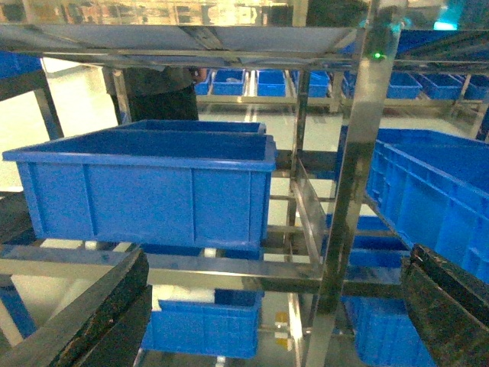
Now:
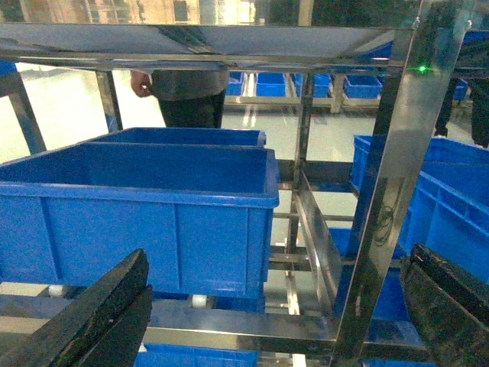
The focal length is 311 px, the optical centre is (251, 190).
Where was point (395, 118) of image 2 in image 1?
[357, 92]
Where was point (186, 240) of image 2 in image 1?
[200, 200]
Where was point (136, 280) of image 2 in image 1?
on the gripper
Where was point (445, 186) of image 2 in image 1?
[413, 158]
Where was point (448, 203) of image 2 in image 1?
[416, 173]
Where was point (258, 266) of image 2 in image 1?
[259, 221]
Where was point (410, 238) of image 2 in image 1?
[390, 208]
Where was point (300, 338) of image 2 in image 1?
[293, 278]
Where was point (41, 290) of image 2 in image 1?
[79, 245]
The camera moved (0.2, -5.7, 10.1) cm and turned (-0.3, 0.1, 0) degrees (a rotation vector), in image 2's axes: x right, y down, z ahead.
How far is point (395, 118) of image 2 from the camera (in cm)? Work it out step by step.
Match in image 1: (357, 92)
Lens distortion: small
With the camera's turn undone = (357, 92) rotated by (0.3, -0.1, 0) degrees = (357, 90)
Parallax in x = 357 − 395 = -38 px
Pixels from centre = 357 − 251 = 106 px
Depth = (focal length × move right − pixels from centre × move ahead) ÷ parallax = (311 × 0.2 − 106 × 10.1) ÷ (-38) = (62.2 − 1070.6) ÷ (-38) = -1008.4 ÷ (-38) = 26.5 cm
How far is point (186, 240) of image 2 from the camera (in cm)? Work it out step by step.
Match in image 1: (200, 200)
Lens distortion: small
With the camera's turn undone = (200, 200) rotated by (0.3, -0.1, 0) degrees = (199, 198)
Parallax in y = 198 − 240 = -42 px
Pixels from centre = 198 − 190 = 8 px
Depth = (focal length × move down − pixels from centre × move ahead) ÷ parallax = (311 × (-5.7) − 8 × 10.1) ÷ (-42) = (-1772.7 − 80.8) ÷ (-42) = -1853.5 ÷ (-42) = 44.1 cm
